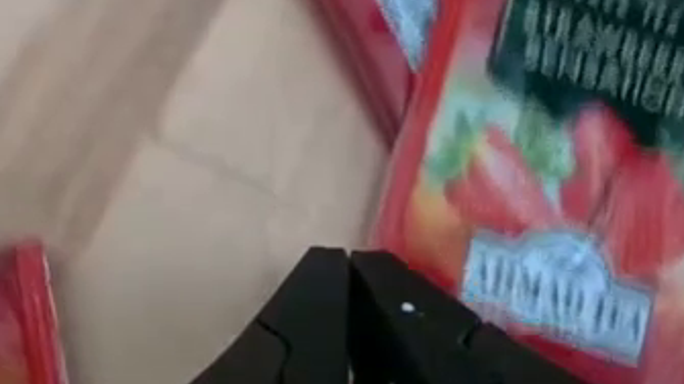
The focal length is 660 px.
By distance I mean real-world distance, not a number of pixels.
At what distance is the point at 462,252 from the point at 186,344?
0.153 ft

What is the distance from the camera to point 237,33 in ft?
0.39

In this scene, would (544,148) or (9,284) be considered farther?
(544,148)

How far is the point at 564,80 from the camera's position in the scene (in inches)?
4.76

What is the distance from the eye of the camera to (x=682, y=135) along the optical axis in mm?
123

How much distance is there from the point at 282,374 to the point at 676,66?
0.10 m

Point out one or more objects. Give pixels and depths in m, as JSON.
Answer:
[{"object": "red sachet", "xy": [584, 86], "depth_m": 0.121}]

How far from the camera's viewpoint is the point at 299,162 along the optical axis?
115mm

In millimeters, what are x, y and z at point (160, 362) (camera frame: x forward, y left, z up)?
(102, 28, -26)

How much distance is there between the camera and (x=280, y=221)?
11.2 centimetres

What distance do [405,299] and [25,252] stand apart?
57mm

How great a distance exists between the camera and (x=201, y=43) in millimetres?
116

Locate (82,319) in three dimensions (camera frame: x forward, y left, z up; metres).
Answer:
(0.100, 0.040, -0.020)

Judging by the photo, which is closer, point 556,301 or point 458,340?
point 458,340

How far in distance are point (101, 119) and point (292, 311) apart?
0.172 ft

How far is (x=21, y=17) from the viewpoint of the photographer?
0.354ft

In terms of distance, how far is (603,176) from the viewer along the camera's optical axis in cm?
11.8

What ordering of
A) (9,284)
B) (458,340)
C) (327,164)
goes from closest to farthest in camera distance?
(458,340)
(9,284)
(327,164)
